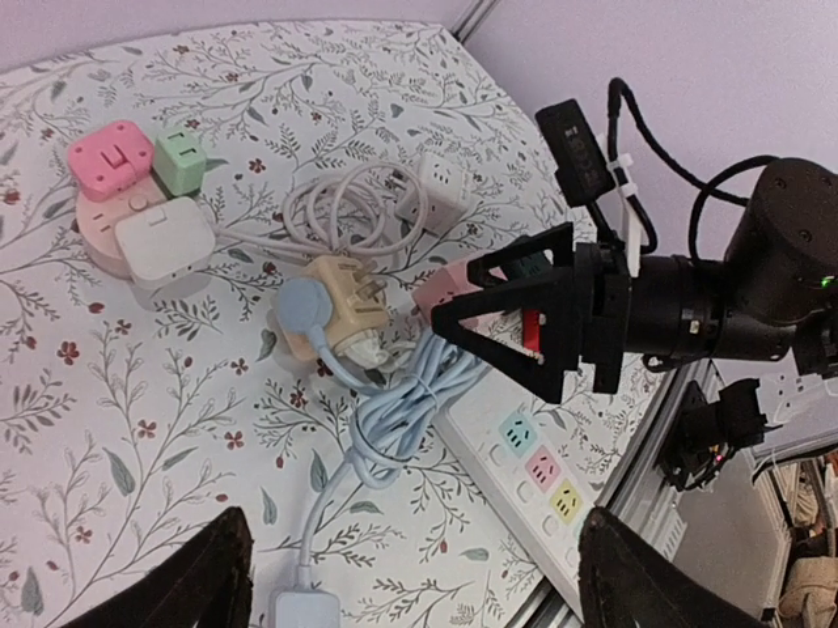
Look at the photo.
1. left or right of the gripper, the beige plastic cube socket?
For the beige plastic cube socket, it's left.
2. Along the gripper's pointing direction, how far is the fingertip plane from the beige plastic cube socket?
About 21.7 centimetres, forward only.
